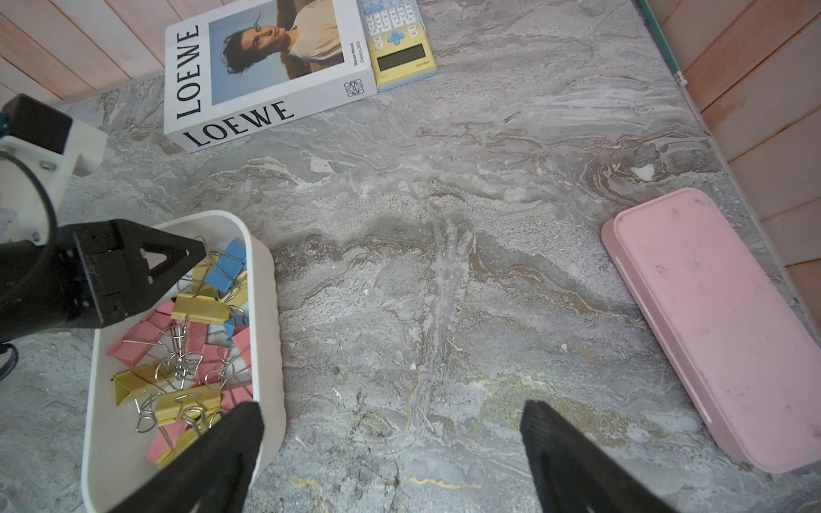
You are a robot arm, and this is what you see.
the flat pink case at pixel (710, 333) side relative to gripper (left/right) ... Right.
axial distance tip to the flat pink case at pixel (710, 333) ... 12.1 centimetres.
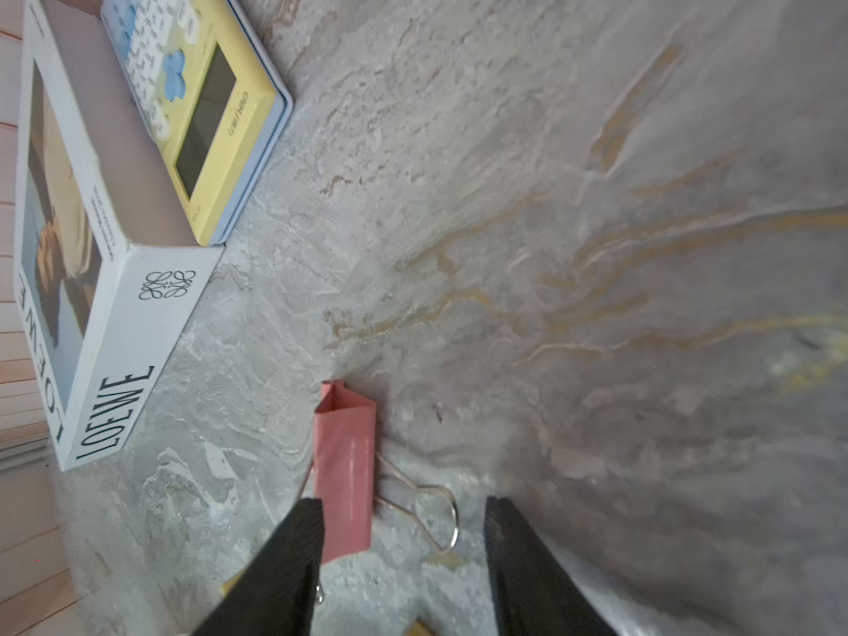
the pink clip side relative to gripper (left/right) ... Left.
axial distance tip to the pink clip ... 2.2 centimetres.
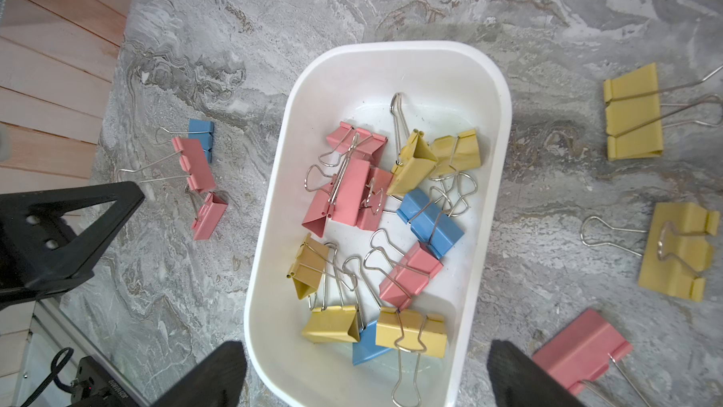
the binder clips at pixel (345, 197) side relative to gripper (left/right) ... Left.
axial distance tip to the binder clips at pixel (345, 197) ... 13.5 centimetres.
